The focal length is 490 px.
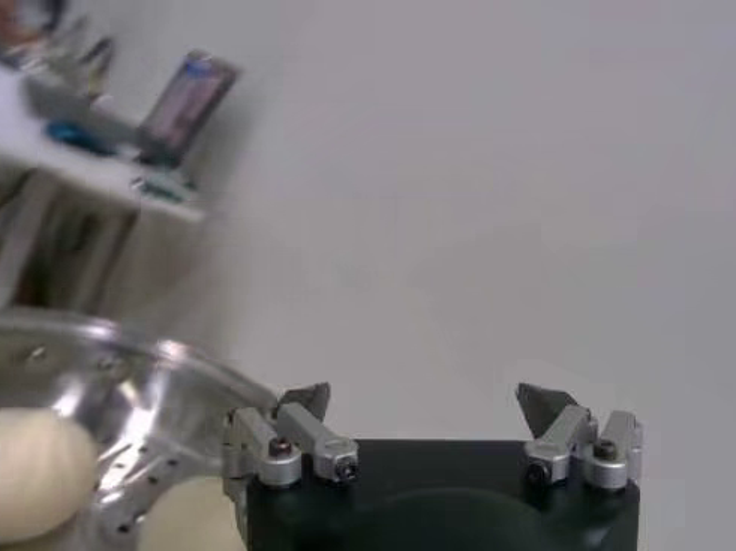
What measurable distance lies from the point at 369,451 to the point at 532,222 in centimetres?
39.9

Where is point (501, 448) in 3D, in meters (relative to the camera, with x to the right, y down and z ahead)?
(0.044, 0.057, 0.159)

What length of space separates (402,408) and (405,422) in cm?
1.8

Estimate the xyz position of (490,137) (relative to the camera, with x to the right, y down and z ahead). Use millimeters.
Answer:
(148, -167, 581)

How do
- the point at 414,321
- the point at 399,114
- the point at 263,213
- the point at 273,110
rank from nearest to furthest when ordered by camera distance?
the point at 414,321
the point at 399,114
the point at 263,213
the point at 273,110

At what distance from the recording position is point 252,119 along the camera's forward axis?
1.09 metres

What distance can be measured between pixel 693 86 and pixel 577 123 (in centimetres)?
10.8

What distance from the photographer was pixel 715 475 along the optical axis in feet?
1.07

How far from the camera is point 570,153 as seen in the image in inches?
19.45

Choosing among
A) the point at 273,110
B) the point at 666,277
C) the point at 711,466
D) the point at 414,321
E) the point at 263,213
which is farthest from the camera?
the point at 273,110

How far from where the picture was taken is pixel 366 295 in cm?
66.1

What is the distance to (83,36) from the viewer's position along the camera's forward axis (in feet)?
3.98

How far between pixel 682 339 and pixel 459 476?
31.3 cm

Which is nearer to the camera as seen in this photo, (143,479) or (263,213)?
(143,479)

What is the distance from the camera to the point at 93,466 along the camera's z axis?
0.958ft

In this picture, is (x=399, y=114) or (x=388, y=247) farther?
(x=399, y=114)

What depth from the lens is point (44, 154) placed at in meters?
0.72

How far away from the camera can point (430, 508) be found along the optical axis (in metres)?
0.13

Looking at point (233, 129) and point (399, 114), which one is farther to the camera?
point (233, 129)

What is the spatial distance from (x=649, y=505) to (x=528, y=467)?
0.29 metres

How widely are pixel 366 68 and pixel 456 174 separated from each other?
0.34 metres

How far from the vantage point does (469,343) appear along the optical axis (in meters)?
0.52

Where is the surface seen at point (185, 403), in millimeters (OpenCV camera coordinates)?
(-137, 96, 379)
